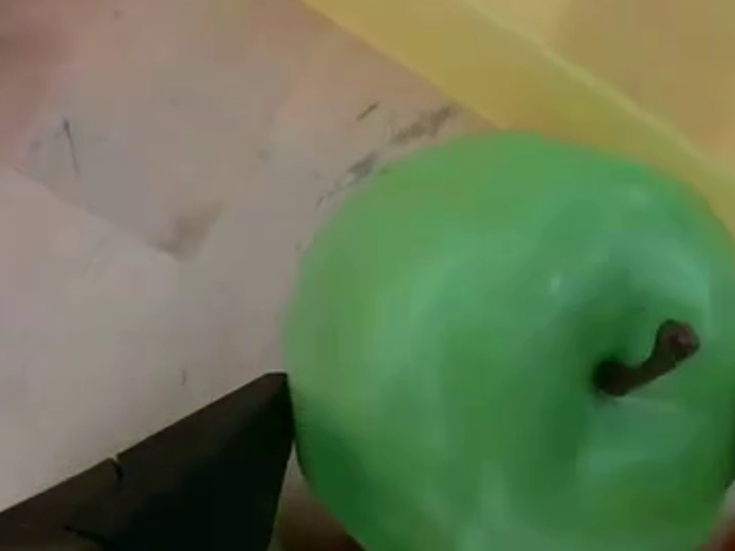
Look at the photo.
Q: What translation of the gripper, in its own frame, lands the fingertips on the stem at (620, 376)? (in inches)
A: right by 0.4, then up by 0.6, then back by 0.9
Q: How far away from the viewer does the green apple at (523, 333) sit? (in inches)
A: 3.1
